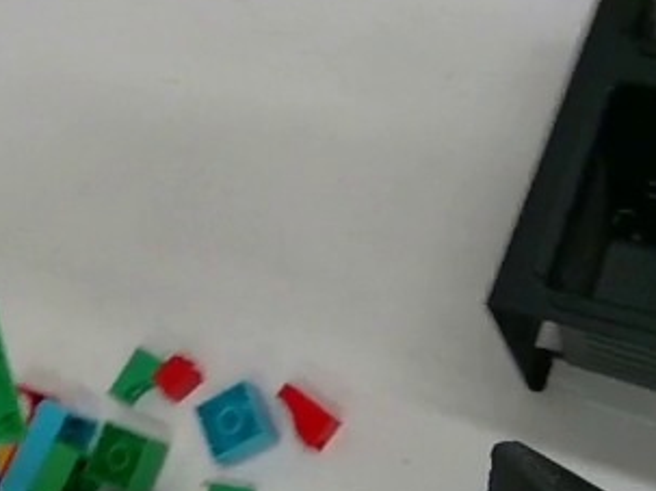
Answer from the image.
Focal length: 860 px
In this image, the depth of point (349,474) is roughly 411mm.
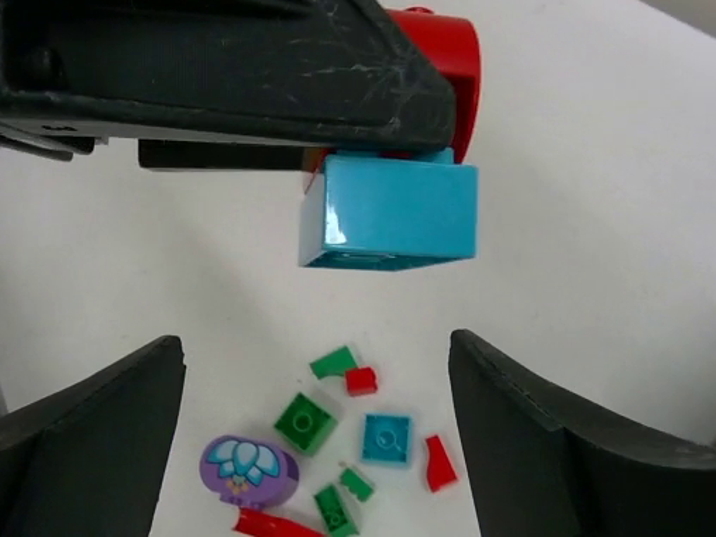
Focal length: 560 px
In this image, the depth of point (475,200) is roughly 114mm.
